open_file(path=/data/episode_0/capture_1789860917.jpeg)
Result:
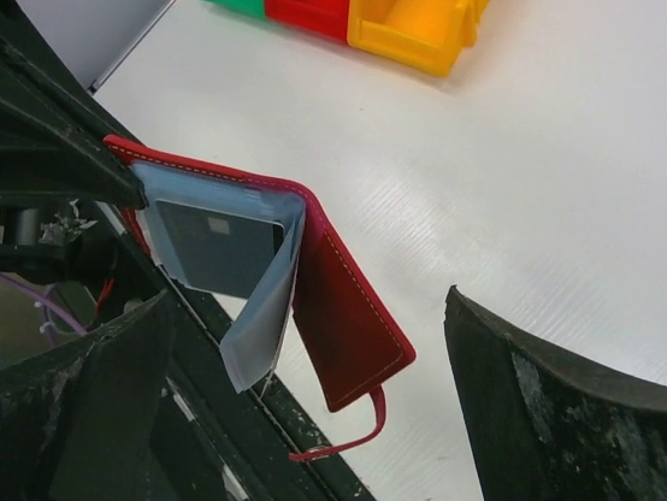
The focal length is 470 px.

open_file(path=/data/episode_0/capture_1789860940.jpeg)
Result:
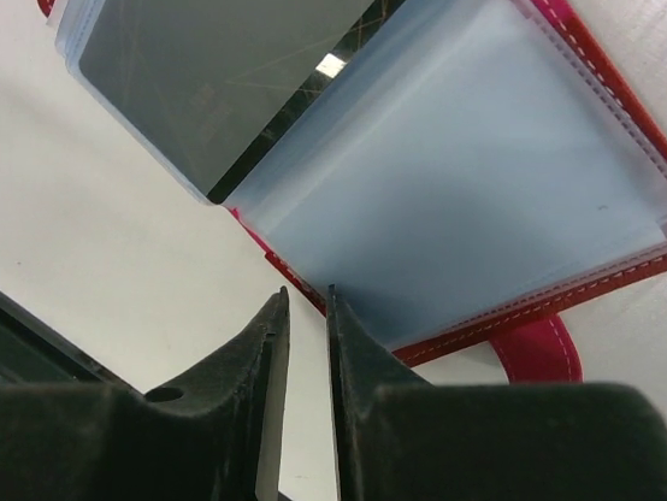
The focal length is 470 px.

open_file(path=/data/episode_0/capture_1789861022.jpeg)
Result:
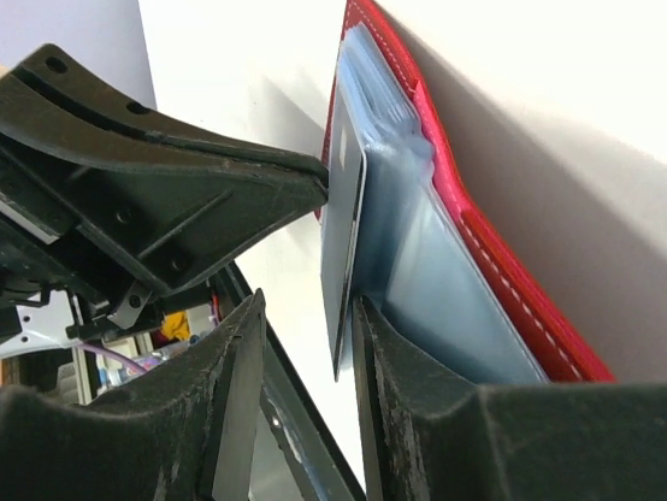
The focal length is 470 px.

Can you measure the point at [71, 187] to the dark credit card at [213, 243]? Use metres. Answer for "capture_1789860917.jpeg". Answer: 0.06 m
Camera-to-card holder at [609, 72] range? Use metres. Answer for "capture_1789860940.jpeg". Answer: 0.10 m
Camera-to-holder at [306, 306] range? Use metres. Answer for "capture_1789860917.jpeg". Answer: 0.20 m
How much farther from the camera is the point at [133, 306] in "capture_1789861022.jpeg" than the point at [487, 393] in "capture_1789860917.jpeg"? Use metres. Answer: 0.09 m
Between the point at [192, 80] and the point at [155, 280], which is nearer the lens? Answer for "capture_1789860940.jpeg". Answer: The point at [192, 80]
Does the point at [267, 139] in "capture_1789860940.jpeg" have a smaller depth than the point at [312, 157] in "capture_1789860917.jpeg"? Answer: Yes
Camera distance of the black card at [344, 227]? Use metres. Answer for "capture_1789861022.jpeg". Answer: 0.14 m
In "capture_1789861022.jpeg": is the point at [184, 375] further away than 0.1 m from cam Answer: No
